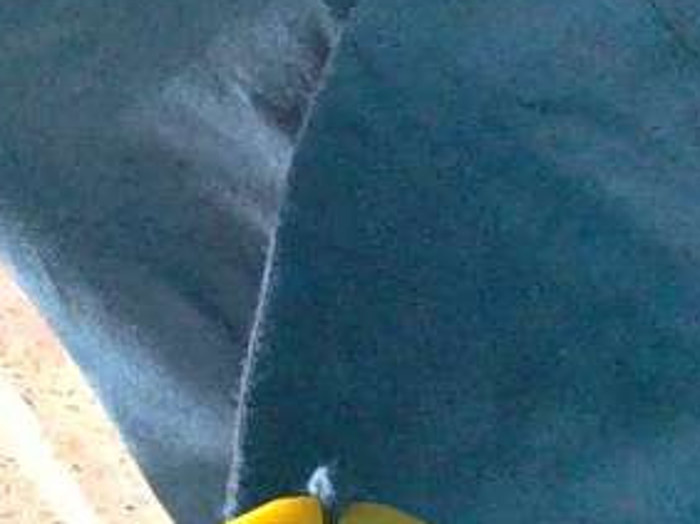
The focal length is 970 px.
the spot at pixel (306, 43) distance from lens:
18.1 cm
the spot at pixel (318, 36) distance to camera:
18.1 cm
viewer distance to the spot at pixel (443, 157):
19.4 cm
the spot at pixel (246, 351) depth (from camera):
19.9 cm
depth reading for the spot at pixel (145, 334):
19.9 cm
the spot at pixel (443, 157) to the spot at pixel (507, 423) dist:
6.1 cm
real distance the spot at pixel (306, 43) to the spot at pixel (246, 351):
6.4 cm
